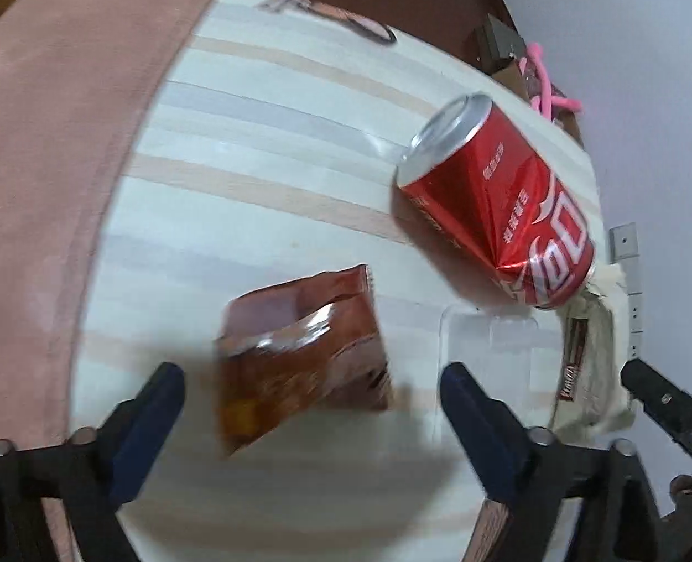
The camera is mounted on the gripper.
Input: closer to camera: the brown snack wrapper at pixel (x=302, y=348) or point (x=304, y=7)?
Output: The brown snack wrapper at pixel (x=302, y=348)
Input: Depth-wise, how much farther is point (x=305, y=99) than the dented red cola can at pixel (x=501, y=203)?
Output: Around 1.1 inches
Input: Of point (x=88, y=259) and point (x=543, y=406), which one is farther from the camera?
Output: Point (x=543, y=406)
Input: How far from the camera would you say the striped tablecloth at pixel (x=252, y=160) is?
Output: Around 5.8 inches
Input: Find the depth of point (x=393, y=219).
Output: Around 6.6 inches
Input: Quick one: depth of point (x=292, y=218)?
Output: Around 5.9 inches
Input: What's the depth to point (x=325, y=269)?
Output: Around 6.0 inches
